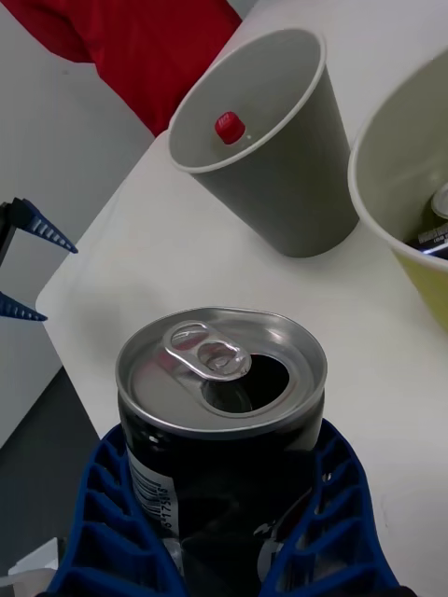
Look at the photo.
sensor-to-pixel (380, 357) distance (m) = 0.420
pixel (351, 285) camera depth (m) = 0.480
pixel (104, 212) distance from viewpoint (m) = 0.961
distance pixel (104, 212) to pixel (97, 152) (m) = 0.736
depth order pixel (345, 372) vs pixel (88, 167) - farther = pixel (88, 167)
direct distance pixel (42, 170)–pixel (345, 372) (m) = 1.468
